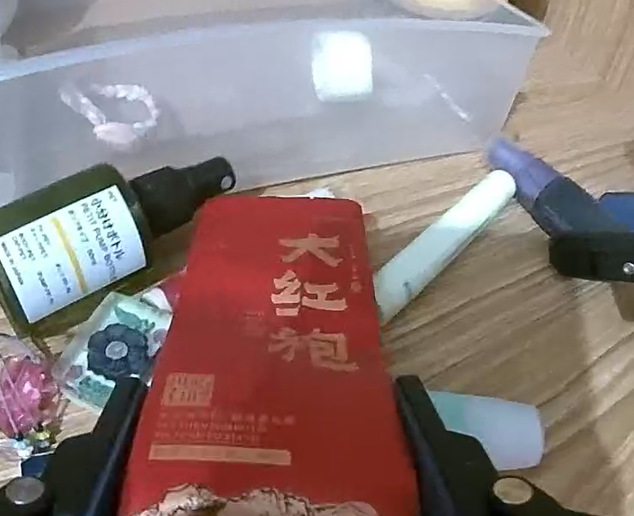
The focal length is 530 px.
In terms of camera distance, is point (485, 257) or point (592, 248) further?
point (485, 257)

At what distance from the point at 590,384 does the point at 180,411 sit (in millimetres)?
150

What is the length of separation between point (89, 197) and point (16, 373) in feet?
0.192

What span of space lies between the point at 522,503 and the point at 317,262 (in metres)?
0.094

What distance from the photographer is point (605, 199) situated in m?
0.234

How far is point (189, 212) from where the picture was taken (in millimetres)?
177

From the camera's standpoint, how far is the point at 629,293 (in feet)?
0.686

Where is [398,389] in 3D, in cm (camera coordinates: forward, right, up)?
(11.0, 1.8, -2.8)

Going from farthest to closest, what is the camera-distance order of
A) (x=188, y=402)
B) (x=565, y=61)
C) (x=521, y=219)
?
(x=565, y=61) → (x=521, y=219) → (x=188, y=402)

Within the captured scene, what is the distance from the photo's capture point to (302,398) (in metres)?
0.104

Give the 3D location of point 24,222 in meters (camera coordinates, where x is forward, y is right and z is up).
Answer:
(0.136, -0.084, 0.010)

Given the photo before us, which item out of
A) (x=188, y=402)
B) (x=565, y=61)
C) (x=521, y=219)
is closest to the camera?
(x=188, y=402)

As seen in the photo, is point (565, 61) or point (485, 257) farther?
point (565, 61)

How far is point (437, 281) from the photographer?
0.650 ft

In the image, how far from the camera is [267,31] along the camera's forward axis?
0.538ft

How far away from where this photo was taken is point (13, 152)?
0.496ft

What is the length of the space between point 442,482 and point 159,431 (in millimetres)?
51

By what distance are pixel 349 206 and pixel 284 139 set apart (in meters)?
0.046

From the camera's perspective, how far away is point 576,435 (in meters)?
0.157

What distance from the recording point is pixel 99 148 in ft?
0.556

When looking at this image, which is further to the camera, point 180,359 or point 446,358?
point 446,358

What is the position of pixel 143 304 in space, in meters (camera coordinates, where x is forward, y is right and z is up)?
(0.155, -0.053, -0.014)

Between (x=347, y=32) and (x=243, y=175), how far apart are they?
0.072 m
